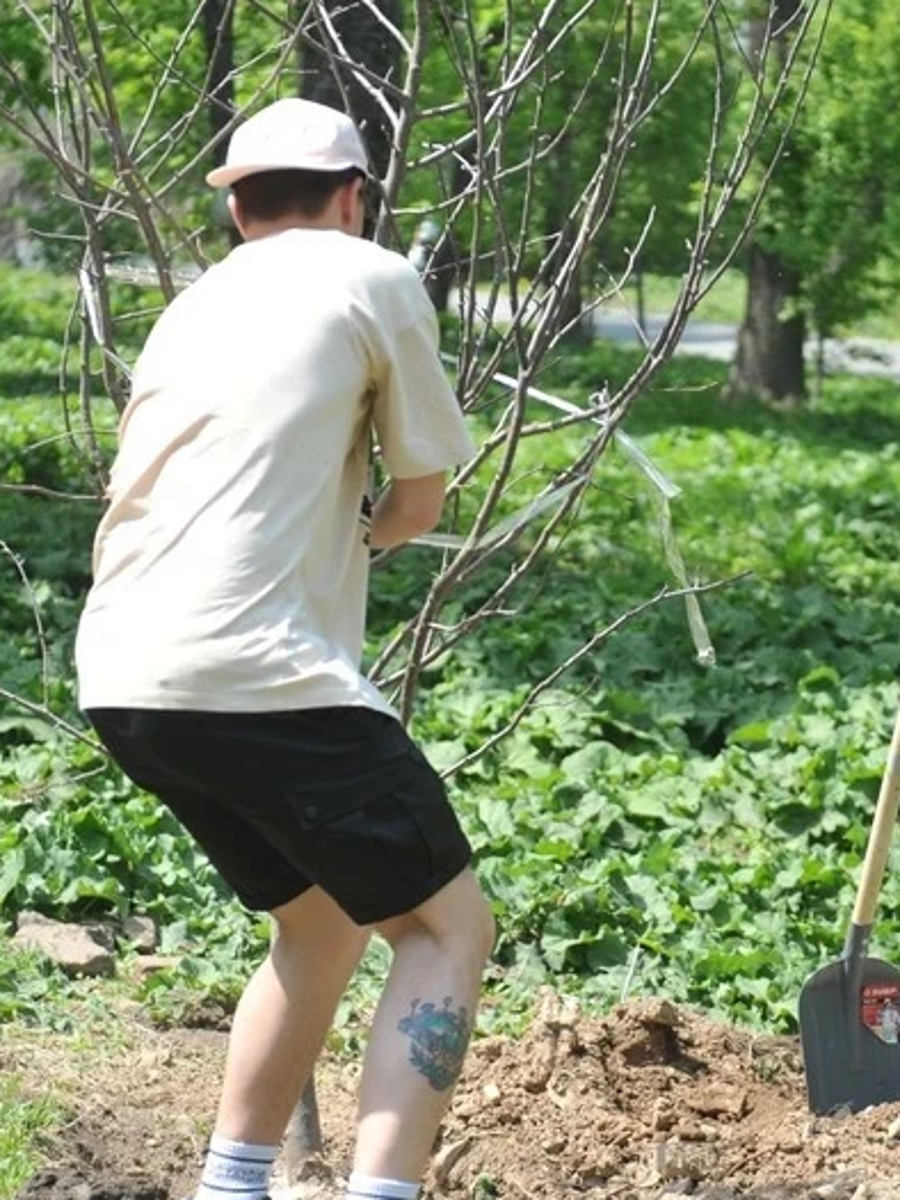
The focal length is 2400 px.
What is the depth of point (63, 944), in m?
6.016
